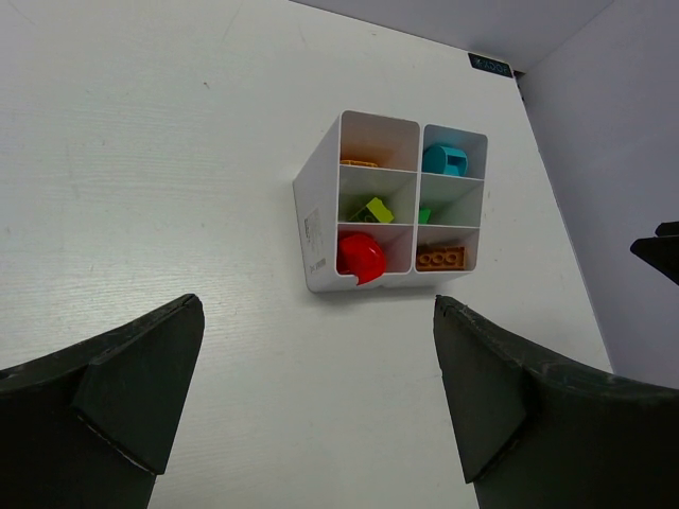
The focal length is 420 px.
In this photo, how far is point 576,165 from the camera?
0.75 m

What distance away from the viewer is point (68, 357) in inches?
3.41

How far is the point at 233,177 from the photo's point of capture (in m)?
0.47

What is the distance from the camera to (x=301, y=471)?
40.4 cm

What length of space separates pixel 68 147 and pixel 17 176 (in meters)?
0.05

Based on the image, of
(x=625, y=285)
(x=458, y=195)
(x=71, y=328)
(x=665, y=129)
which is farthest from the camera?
(x=625, y=285)

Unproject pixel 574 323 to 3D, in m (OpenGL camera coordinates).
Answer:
(0.380, -0.102, -0.646)

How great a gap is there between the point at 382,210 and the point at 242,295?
0.18 meters

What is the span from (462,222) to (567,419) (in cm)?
46.7

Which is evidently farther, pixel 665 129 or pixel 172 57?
pixel 665 129

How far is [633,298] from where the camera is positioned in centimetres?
67.3

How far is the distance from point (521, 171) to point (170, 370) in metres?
0.72

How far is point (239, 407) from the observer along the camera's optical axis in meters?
0.40

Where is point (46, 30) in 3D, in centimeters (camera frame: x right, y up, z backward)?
(-29.5, 23.6, -42.6)

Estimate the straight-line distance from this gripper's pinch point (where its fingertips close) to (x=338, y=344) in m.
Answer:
0.32

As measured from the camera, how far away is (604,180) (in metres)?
0.71

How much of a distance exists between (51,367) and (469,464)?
0.10 m

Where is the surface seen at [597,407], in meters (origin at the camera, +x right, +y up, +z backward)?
(0.037, -0.021, -0.057)

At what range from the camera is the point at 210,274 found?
424 mm

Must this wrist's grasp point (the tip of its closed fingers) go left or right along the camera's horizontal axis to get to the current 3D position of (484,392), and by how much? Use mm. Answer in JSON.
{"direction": "right", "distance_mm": 42}

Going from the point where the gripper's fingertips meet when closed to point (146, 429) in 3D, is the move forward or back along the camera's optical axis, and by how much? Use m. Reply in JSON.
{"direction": "back", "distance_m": 0.044}

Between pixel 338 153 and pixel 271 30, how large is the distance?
0.927 feet

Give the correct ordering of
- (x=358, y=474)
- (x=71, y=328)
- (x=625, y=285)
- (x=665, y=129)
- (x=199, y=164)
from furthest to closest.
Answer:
(x=625, y=285)
(x=665, y=129)
(x=199, y=164)
(x=358, y=474)
(x=71, y=328)

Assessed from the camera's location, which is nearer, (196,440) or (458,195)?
(196,440)

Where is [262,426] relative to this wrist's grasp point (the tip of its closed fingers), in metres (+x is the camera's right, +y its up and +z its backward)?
(-0.061, -0.146, -0.251)

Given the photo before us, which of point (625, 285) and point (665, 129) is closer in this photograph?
point (665, 129)

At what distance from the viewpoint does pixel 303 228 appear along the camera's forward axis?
0.47 metres
